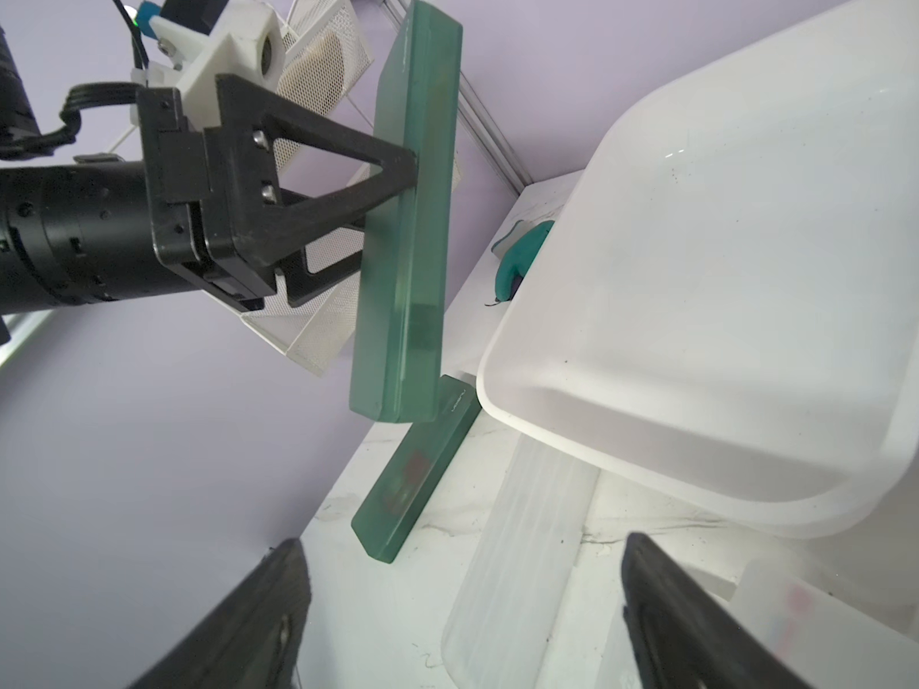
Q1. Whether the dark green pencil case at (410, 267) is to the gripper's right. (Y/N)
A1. N.

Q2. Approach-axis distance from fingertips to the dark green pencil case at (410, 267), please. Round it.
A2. About 11cm, forward only.

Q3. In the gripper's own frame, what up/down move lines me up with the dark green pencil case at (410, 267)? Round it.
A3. It's 4cm up.

